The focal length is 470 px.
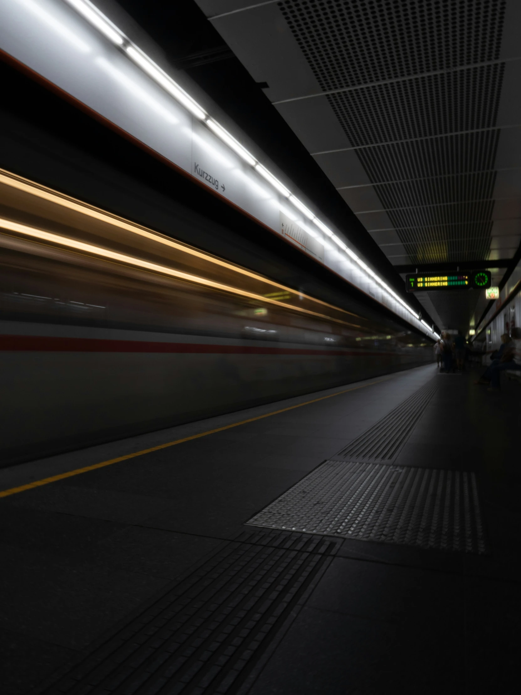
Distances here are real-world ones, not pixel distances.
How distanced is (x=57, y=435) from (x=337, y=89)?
191 inches

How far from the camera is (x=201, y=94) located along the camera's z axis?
5945 mm

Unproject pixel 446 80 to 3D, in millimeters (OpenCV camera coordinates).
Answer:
(2098, -3007, 5285)

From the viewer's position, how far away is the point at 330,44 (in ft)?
15.2

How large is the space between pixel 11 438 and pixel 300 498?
7.59 feet

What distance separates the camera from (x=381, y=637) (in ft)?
5.21

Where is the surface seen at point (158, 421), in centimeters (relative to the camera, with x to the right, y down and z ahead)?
(-118, 86, 545)

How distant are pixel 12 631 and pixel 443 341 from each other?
21204mm

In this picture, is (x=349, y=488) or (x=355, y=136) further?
(x=355, y=136)

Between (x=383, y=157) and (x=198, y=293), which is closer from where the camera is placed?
(x=198, y=293)

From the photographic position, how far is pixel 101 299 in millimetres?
4574

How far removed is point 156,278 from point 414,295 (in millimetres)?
22392

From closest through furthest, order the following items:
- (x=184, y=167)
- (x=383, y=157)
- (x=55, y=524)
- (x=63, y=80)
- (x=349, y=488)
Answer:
(x=55, y=524) → (x=349, y=488) → (x=63, y=80) → (x=184, y=167) → (x=383, y=157)

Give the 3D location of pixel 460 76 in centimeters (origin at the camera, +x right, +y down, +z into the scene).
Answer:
(222, -301, 521)

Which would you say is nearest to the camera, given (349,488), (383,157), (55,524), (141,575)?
(141,575)

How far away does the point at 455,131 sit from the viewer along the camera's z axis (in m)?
6.58

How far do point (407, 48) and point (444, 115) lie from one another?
5.67 ft

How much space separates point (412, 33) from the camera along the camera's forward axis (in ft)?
14.6

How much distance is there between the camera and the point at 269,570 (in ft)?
6.88

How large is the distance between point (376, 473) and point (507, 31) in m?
4.31

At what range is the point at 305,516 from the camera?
2.74 metres

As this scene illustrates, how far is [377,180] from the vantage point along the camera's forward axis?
8.48 meters
